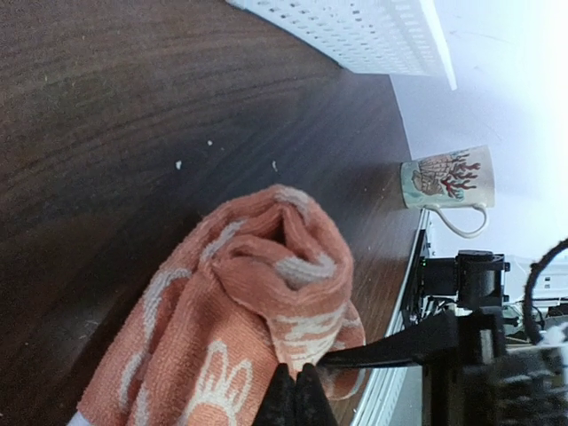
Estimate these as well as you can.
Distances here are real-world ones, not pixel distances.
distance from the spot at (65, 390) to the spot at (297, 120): 20 cm
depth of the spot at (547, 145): 41 cm
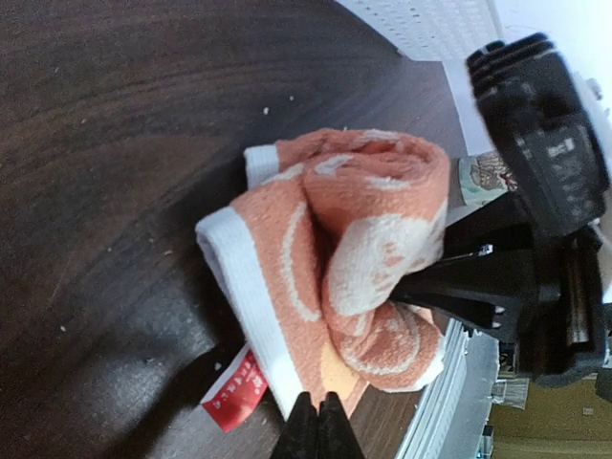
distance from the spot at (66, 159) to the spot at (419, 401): 31 cm
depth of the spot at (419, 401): 27 cm
